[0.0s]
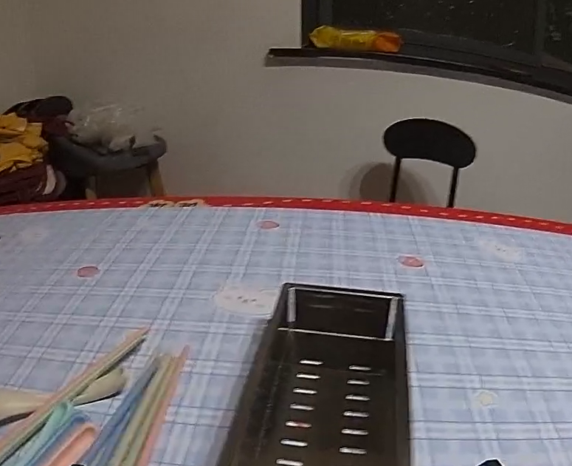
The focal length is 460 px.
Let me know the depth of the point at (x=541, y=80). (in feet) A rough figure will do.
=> 4 ft, roughly.
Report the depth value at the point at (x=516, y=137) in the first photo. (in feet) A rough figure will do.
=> The camera is 4 ft from the point at (x=516, y=137) in the first photo.
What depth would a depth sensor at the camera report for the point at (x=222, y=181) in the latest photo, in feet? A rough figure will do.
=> That's 5 ft.
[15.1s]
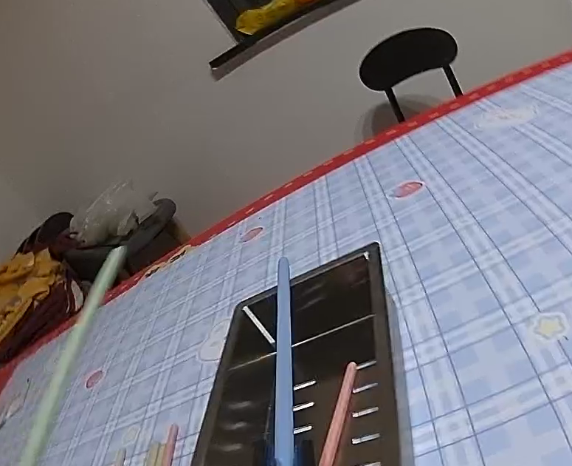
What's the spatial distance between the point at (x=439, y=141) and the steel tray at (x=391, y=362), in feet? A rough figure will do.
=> Just about 1 ft.
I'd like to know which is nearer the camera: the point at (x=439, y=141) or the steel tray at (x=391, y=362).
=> Should be the steel tray at (x=391, y=362).
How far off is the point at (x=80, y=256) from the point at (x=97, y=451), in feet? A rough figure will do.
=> They're about 3 ft apart.
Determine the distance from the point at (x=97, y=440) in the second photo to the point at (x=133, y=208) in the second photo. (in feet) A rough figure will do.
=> About 3 ft, straight-line.
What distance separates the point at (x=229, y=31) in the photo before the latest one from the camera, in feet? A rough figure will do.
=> Close to 4 ft.
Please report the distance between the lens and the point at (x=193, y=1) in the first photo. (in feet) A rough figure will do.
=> Roughly 4 ft from the viewpoint.
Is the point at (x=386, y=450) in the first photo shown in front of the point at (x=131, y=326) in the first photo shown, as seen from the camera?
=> Yes.
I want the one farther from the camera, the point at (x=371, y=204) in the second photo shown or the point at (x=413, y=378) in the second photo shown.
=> That's the point at (x=371, y=204) in the second photo shown.
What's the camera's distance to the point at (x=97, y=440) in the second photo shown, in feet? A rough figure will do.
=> I'd estimate 1 ft.
